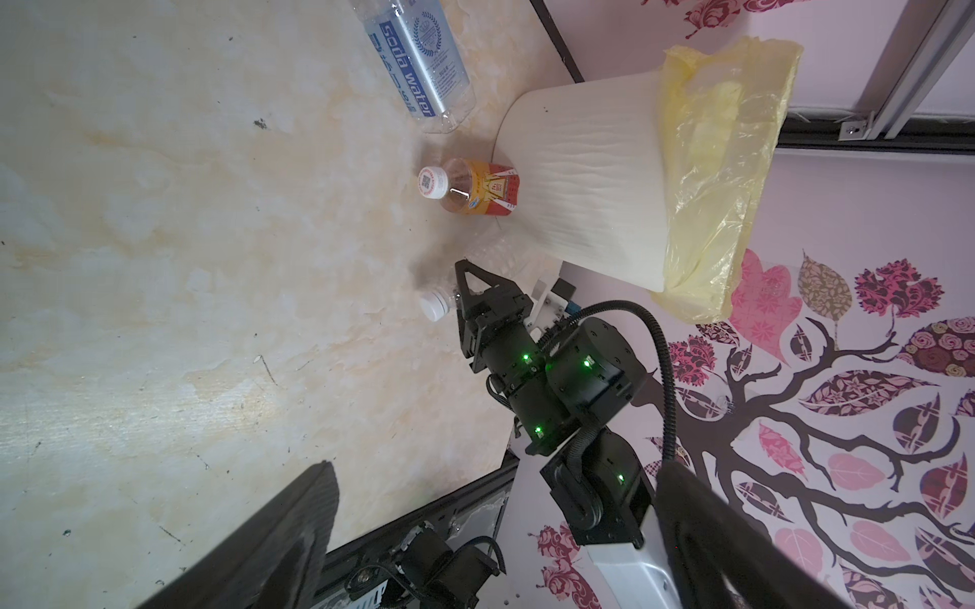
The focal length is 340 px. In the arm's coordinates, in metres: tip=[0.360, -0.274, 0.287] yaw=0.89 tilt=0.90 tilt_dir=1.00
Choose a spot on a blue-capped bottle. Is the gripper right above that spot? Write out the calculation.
Blue-capped bottle: at (408, 28)
Going straight down, the gripper lands at: (196, 273)
Error right in the picture ≈ 0.161 m
Error up in the picture ≈ 0.163 m
Picture right, in the arm's axes = (cos(yaw), sin(yaw)) = (cos(0.89), sin(0.89)) = (0.629, 0.777)
Picture up, in the arm's axes = (-sin(yaw), cos(yaw)) = (-0.777, 0.629)
Move = error right × picture right + error up × picture up = 0.161 × (0.629, 0.777) + 0.163 × (-0.777, 0.629) = (-0.025, 0.228) m
Goal = tip + move = (0.360, -0.274) + (-0.025, 0.228) = (0.335, -0.046) m
Distance to move = √((-0.025)² + 0.228²) = 0.229 m
Lined up (within 0.02 m)? 0.229 ≥ 0.02, so no
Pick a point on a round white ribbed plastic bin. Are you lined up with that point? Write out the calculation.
Round white ribbed plastic bin: at (577, 138)
Going straight down, the gripper lands at: (196, 273)
Error right in the picture ≈ 0.334 m
Error up in the picture ≈ 0.089 m
Picture right, in the arm's axes = (cos(yaw), sin(yaw)) = (cos(0.89), sin(0.89)) = (0.629, 0.777)
Picture up, in the arm's axes = (-sin(yaw), cos(yaw)) = (-0.777, 0.629)
Move = error right × picture right + error up × picture up = 0.334 × (0.629, 0.777) + 0.089 × (-0.777, 0.629) = (0.141, 0.315) m
Goal = tip + move = (0.360, -0.274) + (0.141, 0.315) = (0.501, 0.041) m
Distance to move = √(0.141² + 0.315²) = 0.345 m
Lined up (within 0.02 m)? 0.345 ≥ 0.02, so no
